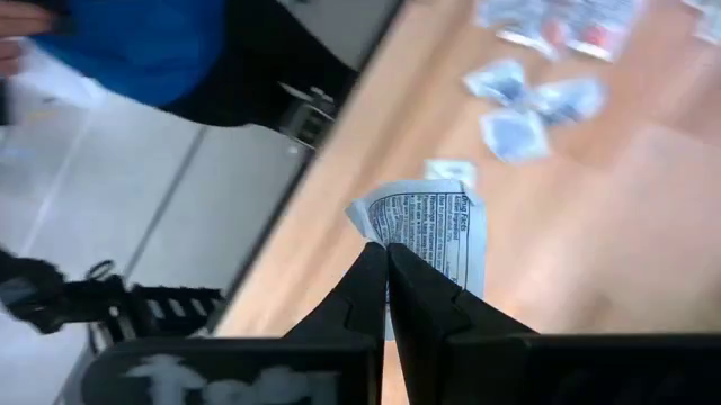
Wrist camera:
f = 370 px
From the viewpoint of this shot, is the white packet @ (434,230) under 5 centimetres away? Return a boolean.
false
From the viewpoint of this shot, is point (96,134) under 90 centimetres away? Return a boolean.
false
From the viewpoint of this shot, is point (392,255) under 5.5 centimetres away? Return a boolean.
false
From the viewpoint of this shot, is point (674,323) under 16 centimetres away? Return a boolean.
false
